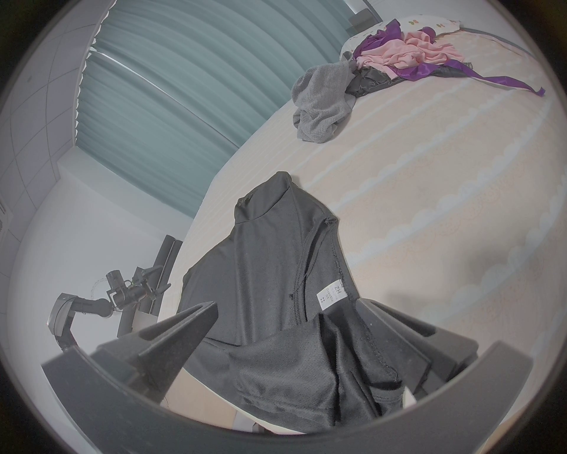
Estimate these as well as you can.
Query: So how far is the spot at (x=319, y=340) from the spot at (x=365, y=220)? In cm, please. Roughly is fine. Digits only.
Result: 13
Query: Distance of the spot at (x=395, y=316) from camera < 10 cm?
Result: Yes
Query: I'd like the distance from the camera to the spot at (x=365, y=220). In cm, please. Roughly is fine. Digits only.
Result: 16
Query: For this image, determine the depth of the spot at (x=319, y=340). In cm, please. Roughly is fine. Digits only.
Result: 11
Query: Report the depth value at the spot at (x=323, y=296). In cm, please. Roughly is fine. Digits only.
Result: 15
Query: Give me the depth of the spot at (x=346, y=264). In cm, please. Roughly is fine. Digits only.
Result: 15
